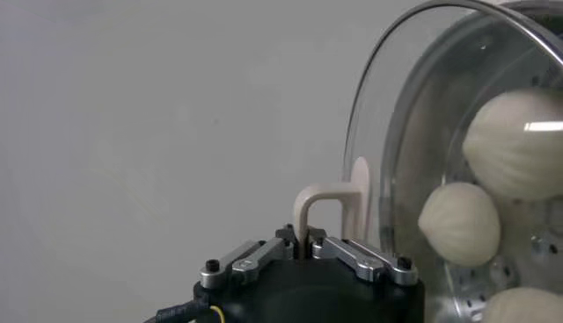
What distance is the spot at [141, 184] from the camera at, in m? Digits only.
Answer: 0.506
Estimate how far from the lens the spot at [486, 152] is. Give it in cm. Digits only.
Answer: 19.7
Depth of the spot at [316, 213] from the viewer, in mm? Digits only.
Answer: 515
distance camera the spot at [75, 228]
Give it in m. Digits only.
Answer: 0.510
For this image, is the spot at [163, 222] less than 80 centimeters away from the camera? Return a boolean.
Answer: true
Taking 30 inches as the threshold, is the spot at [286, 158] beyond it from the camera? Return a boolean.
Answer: false
